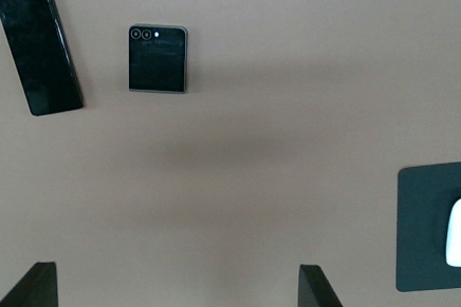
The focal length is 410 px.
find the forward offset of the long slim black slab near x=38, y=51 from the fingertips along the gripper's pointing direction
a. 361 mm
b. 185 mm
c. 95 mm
a
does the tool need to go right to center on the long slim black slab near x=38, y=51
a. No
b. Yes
a
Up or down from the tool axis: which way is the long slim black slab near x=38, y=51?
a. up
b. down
a
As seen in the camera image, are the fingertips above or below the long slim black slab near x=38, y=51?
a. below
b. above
a
